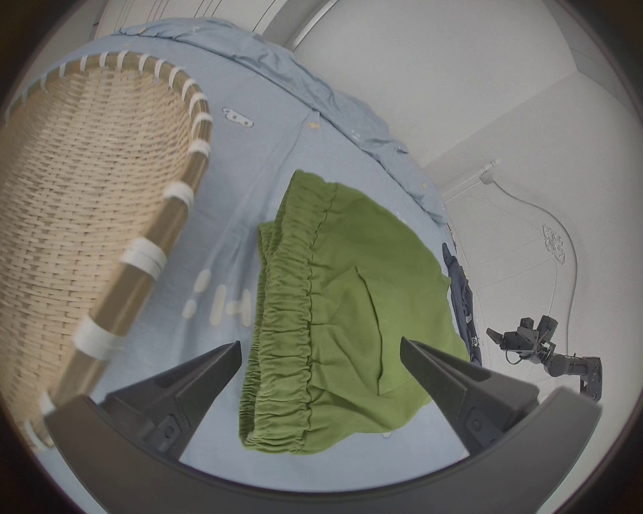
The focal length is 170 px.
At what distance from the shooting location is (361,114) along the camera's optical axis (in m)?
0.470

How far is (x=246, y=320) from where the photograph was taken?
0.114 m

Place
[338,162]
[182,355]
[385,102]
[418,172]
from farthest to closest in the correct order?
[385,102]
[418,172]
[338,162]
[182,355]

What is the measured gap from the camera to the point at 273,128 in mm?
230

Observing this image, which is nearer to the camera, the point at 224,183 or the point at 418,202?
the point at 224,183

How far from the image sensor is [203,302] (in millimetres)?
98

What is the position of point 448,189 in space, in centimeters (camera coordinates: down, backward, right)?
(-51.5, -108.4, 97.2)

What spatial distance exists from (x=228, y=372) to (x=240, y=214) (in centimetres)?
12.1

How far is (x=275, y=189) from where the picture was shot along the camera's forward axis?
0.182 metres

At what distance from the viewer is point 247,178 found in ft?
0.531

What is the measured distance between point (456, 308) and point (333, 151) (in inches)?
23.42

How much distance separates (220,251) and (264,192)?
0.083 meters

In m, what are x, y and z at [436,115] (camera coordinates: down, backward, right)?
(-1.195, -1.023, 0.975)

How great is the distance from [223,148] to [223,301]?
16.3 centimetres

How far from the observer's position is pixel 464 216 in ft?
3.050

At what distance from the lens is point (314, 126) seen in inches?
12.93

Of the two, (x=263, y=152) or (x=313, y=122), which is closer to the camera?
(x=263, y=152)

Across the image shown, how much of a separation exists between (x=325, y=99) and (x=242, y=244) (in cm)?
51.5

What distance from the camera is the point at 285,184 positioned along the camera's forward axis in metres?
0.195

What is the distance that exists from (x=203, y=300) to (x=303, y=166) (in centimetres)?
21.7

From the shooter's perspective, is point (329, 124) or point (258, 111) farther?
point (329, 124)

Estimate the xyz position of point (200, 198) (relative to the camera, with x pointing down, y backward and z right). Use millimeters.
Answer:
(-49, -123, -100)

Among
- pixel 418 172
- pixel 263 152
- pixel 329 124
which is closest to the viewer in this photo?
pixel 263 152
